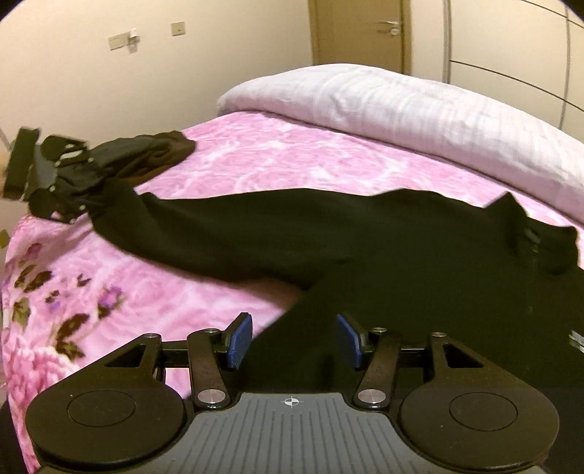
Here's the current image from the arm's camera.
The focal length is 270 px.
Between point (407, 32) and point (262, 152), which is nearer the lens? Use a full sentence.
Measured from the camera, the closer of point (262, 152) and point (407, 32) is point (262, 152).

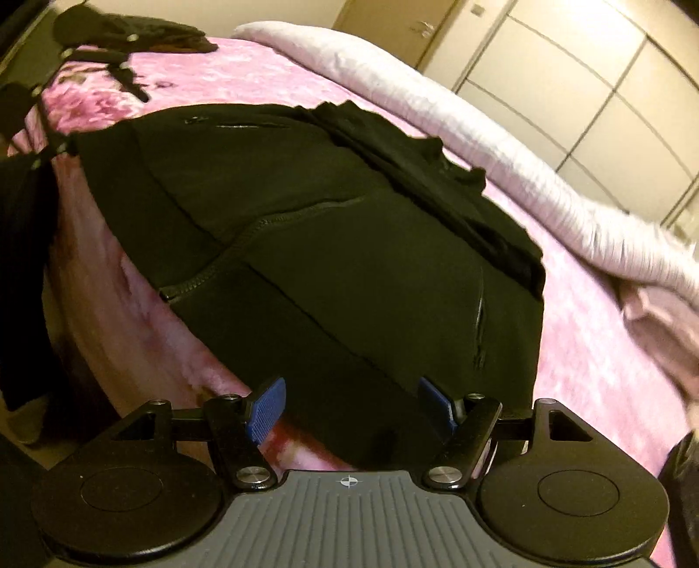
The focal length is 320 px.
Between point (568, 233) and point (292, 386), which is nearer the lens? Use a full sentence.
Measured from the camera, the closer of point (292, 386) and point (568, 233) is point (292, 386).

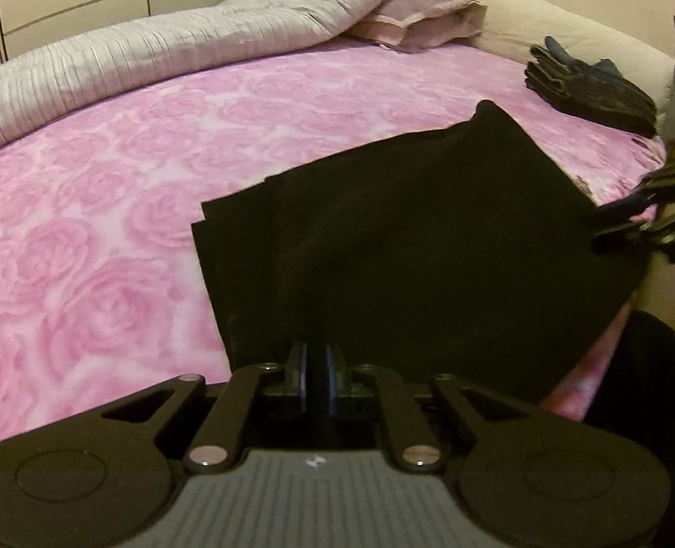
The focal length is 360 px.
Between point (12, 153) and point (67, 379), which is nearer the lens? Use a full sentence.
Measured from the camera, the closer of point (67, 379) and point (12, 153) is point (67, 379).

